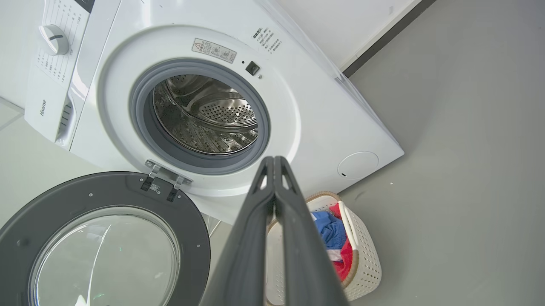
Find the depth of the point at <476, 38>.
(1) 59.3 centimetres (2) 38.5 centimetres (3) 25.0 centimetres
1
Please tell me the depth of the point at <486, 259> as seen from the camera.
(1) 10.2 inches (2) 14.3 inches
2
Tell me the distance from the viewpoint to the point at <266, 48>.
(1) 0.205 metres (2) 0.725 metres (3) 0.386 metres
3
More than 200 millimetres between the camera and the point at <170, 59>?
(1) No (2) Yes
2
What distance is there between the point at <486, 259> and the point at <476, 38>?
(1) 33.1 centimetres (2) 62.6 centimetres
2
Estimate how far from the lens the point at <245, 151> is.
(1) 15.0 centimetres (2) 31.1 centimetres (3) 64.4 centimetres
3
